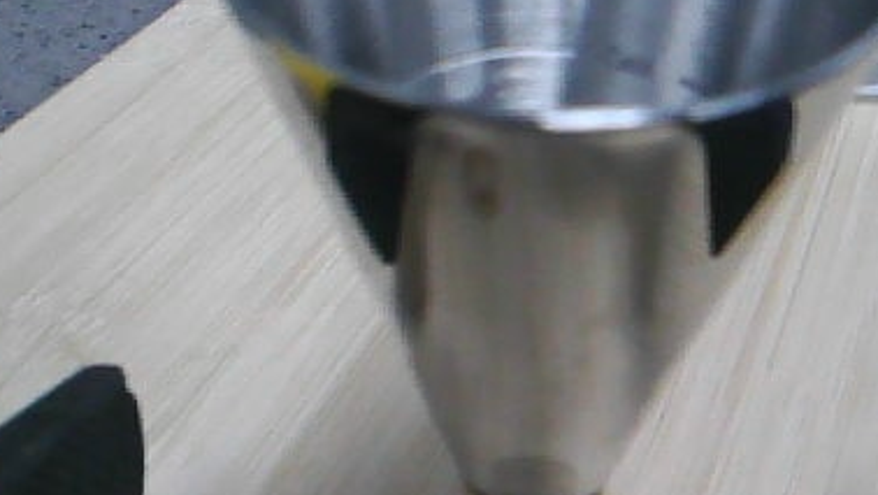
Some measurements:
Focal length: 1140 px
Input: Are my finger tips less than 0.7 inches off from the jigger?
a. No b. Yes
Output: a
